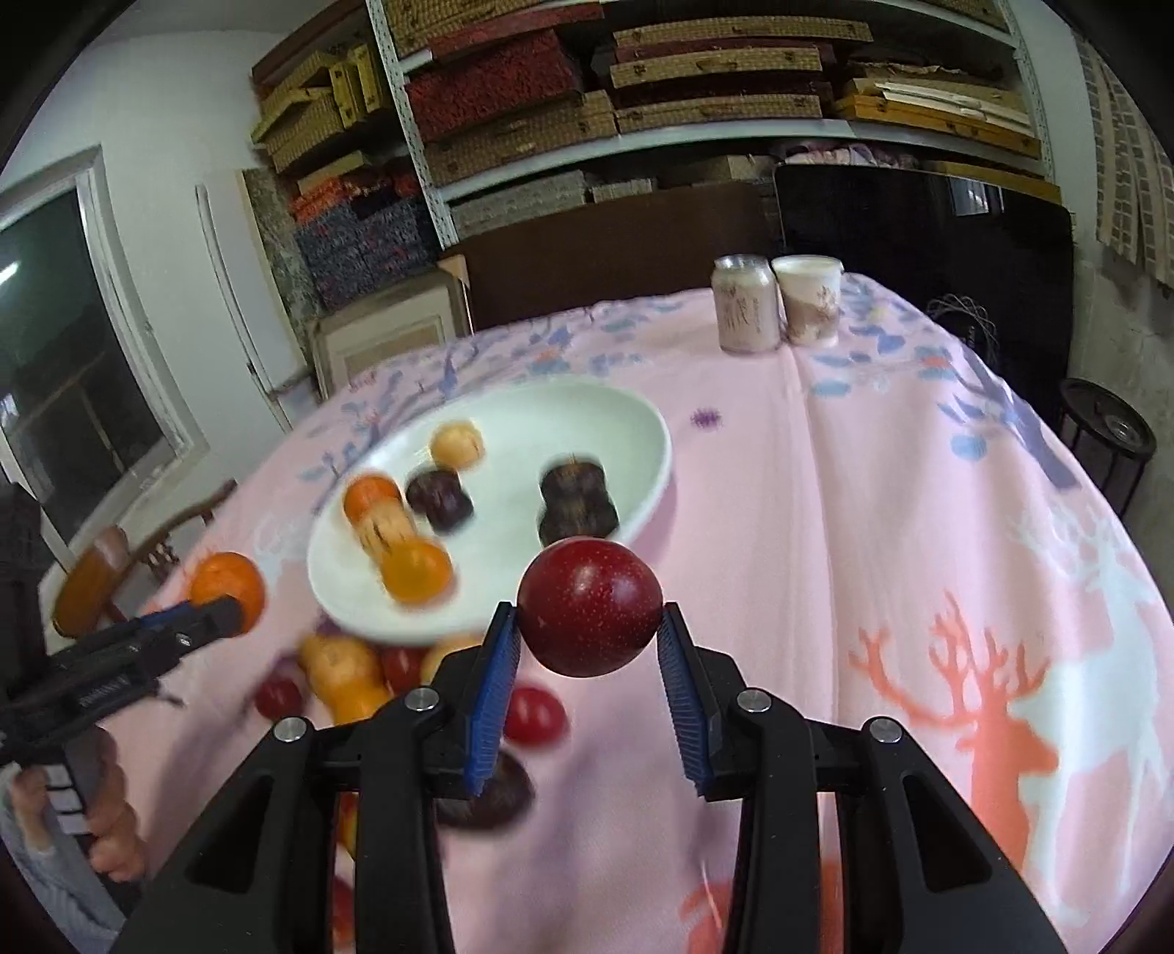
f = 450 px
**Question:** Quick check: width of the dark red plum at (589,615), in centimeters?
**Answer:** 3.7cm

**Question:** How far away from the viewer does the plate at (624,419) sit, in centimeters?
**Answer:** 31.6cm.

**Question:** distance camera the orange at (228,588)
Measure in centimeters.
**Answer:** Close to 16.9cm.

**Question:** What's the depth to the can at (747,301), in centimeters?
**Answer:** About 37.6cm from the camera.

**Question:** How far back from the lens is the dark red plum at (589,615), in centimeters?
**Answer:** Somewhere near 10.7cm.

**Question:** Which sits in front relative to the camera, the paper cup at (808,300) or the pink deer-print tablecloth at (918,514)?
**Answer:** The pink deer-print tablecloth is in front.

